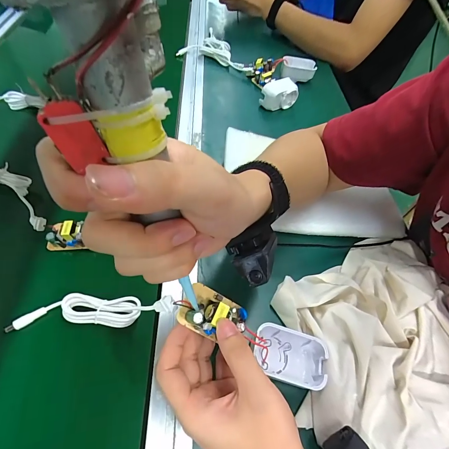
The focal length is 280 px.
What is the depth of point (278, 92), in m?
0.52
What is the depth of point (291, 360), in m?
0.26
